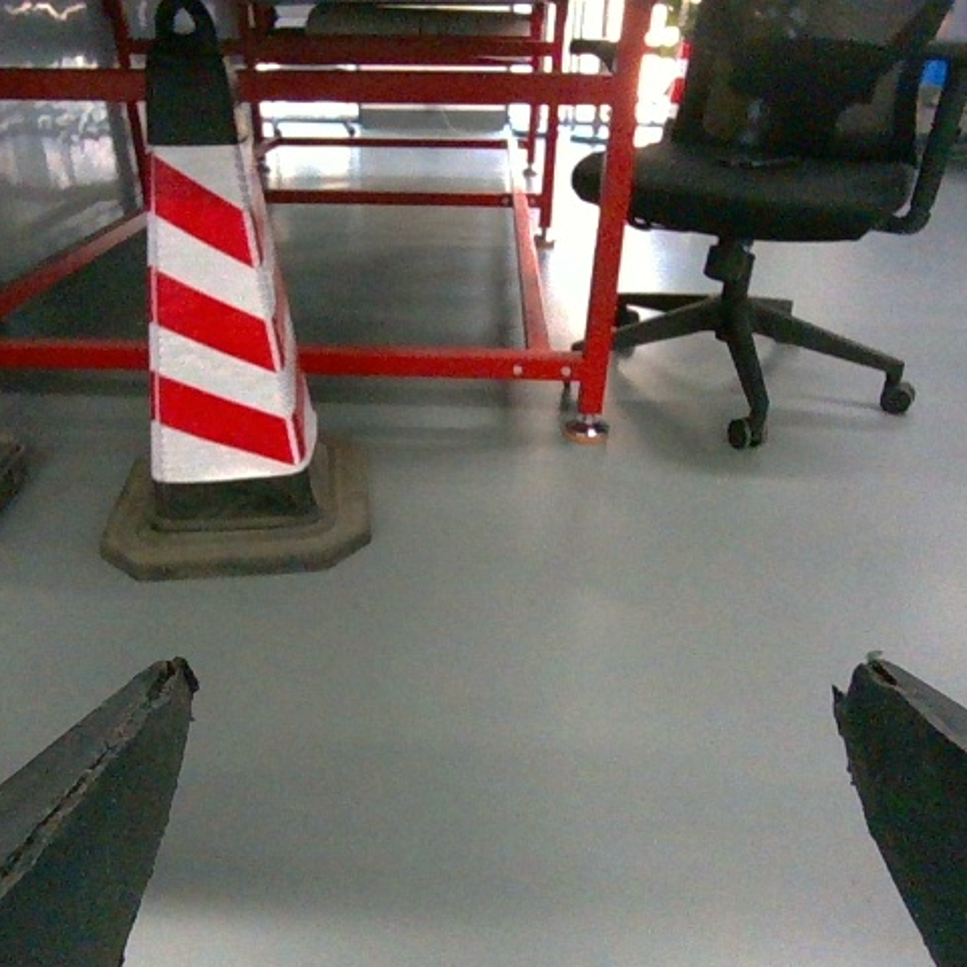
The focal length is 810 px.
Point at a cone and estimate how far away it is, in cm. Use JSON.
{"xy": [238, 492], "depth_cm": 110.4}
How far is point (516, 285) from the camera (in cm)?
219.5
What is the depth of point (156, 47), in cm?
90.6
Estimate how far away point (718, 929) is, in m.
0.68
